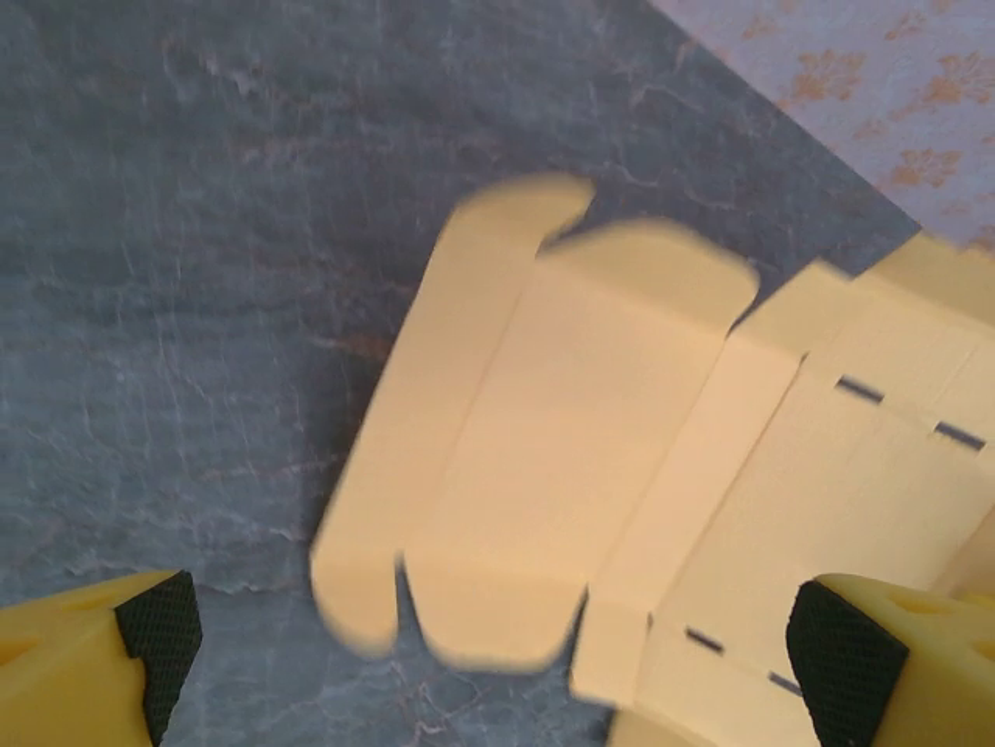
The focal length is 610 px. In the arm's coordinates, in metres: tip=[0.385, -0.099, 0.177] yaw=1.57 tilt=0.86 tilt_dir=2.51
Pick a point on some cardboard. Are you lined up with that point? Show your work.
Cardboard: pixel (576, 436)
Where the gripper would land if lowered vertically: (254, 546)
Gap right in the image ≈ 0.123 m
Gap up in the image ≈ 0.044 m
Image right, in the arm's axes = (cos(yaw), sin(yaw)) = (cos(1.57), sin(1.57)) = (0.001, 1.000)
Image up, in the arm's axes = (-sin(yaw), cos(yaw)) = (-1.000, 0.001)
Move = gap right · image right + gap up · image up = 0.123 · (0.001, 1.000) + 0.044 · (-1.000, 0.001) = (-0.044, 0.123) m
Target = tip + move = (0.385, -0.099) + (-0.044, 0.123) = (0.341, 0.024) m
Distance to move = √((-0.044)² + 0.123²) = 0.131 m
Lined up (within 0.02 m)? 0.131 ≥ 0.02, so no
